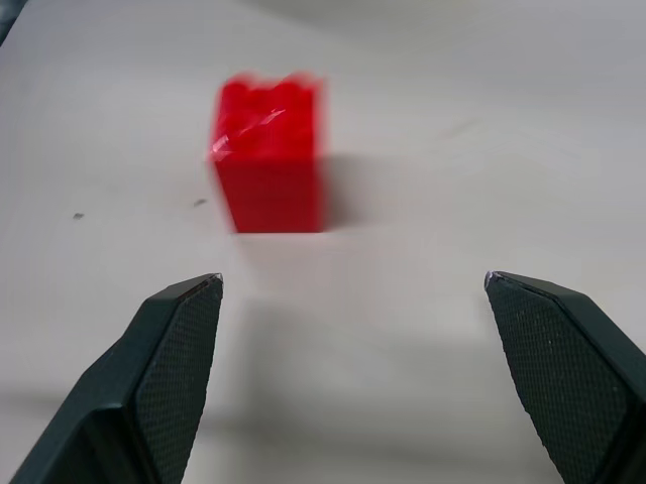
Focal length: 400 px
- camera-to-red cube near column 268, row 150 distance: 9.8 cm
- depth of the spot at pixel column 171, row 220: 12.7 cm
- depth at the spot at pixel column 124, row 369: 6.1 cm
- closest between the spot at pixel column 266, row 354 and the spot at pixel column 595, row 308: the spot at pixel column 595, row 308
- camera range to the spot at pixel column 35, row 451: 5.3 cm
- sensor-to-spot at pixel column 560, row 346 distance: 7.2 cm
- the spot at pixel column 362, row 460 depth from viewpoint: 9.0 cm
